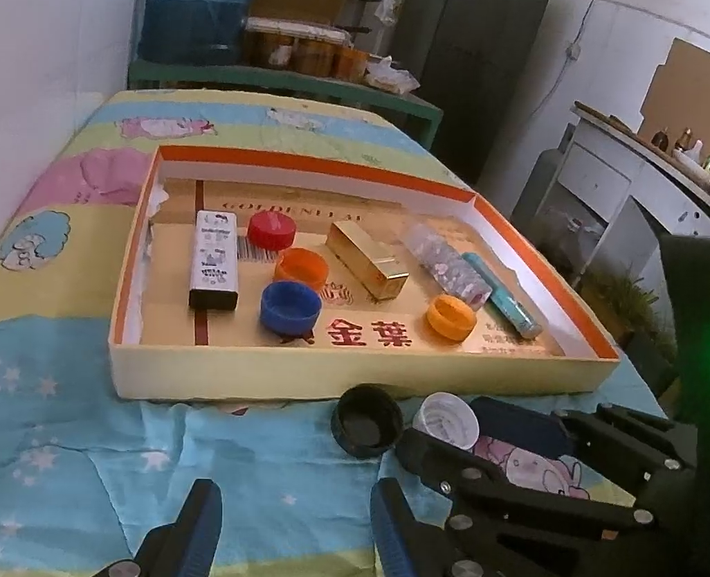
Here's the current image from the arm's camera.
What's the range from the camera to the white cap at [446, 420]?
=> I'd say 18.4 cm.
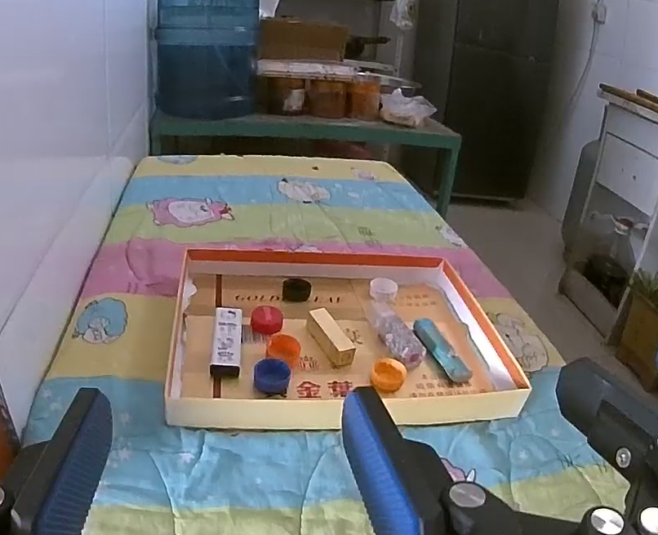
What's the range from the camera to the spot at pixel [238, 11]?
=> I'd say 108.7 cm.
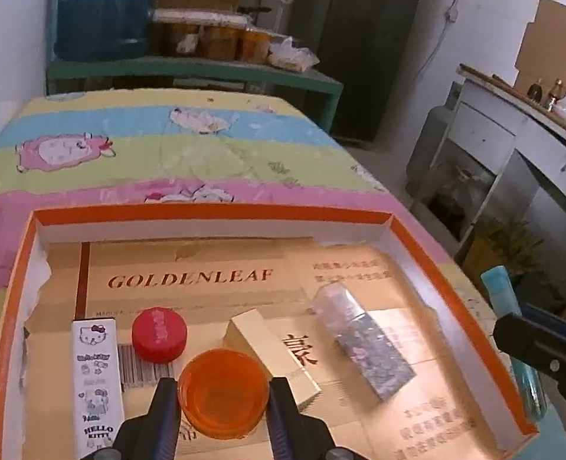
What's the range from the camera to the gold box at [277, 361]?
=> I'd say 17.5 cm.
